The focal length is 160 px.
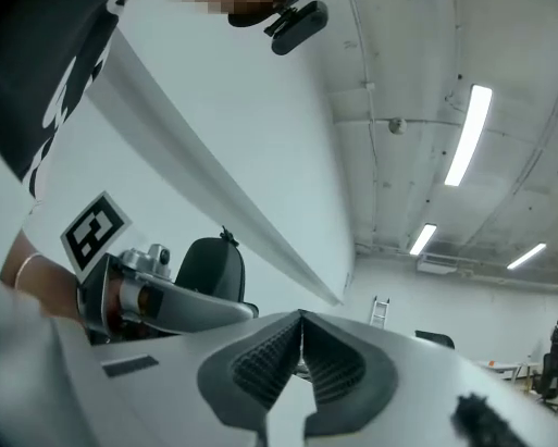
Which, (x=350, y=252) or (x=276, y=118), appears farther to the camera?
(x=350, y=252)

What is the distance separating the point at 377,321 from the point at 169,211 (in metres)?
4.70

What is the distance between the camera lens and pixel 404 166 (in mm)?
1883

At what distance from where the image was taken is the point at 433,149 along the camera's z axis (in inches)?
57.27

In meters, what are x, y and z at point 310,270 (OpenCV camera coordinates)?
(0.321, 0.488, 1.641)

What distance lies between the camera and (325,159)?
158.1cm

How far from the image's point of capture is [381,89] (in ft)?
4.10

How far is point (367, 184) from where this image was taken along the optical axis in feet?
7.55

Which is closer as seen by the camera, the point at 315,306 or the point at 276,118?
the point at 276,118

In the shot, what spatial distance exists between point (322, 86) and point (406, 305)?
4.79 m

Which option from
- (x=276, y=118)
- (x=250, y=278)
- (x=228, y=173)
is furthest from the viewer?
(x=250, y=278)

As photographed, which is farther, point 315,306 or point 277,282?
point 315,306

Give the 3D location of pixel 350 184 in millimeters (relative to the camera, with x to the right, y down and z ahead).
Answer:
(1142, -645, 2447)

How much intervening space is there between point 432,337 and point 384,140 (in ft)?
7.18

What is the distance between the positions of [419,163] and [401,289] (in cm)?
334.0

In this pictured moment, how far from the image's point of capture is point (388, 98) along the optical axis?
4.200 ft

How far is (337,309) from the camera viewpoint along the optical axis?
149.30 inches

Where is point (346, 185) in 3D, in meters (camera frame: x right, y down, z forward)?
(1.054, -0.615, 2.422)

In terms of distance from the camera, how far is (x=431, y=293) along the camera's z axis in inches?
114.34

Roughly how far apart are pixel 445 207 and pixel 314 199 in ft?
8.47

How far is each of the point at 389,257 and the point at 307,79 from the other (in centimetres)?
461.1

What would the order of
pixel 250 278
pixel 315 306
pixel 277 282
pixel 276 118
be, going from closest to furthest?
pixel 276 118 → pixel 250 278 → pixel 277 282 → pixel 315 306

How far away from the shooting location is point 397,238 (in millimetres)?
3206
